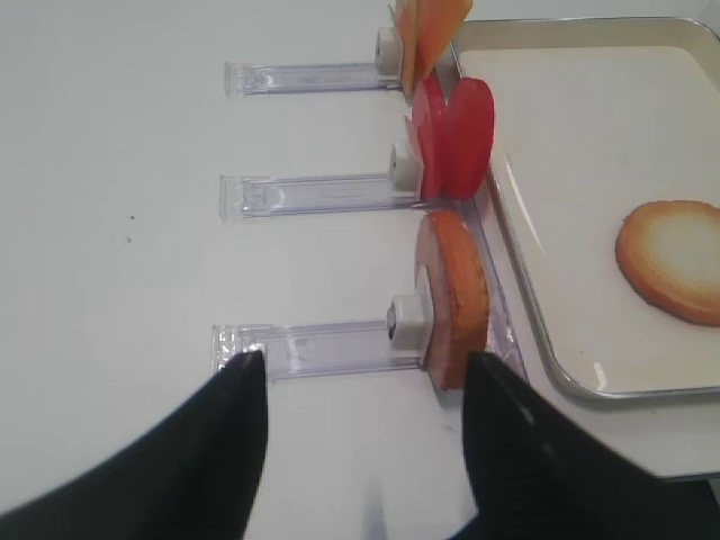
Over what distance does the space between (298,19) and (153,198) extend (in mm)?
251

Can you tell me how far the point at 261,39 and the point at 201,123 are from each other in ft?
0.402

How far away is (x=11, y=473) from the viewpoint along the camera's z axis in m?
0.295

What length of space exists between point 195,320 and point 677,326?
1.014 feet

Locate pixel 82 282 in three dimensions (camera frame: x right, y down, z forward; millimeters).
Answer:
(-183, 25, 365)

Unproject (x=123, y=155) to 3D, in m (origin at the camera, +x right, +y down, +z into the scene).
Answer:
(-0.186, -0.070, 0.434)

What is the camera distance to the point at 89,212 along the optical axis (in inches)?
15.73

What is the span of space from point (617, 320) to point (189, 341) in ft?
0.895

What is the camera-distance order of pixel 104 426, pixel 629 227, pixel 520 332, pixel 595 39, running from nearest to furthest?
pixel 104 426 < pixel 520 332 < pixel 629 227 < pixel 595 39

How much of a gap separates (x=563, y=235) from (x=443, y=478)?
0.638 feet

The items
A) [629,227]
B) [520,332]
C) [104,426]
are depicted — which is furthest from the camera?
[629,227]

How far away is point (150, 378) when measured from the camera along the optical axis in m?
0.327

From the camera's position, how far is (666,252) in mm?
373

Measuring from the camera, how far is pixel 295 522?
0.284 m

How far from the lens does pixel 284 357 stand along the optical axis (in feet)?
1.105

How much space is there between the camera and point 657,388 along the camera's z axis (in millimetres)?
333

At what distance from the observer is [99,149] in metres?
0.437

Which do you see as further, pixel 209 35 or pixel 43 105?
pixel 209 35

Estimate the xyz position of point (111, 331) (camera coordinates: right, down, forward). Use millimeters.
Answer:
(-155, 54, 344)

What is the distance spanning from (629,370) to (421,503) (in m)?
0.153

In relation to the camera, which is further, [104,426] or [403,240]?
[403,240]

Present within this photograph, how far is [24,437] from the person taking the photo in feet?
1.003

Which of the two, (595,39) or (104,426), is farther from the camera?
(595,39)
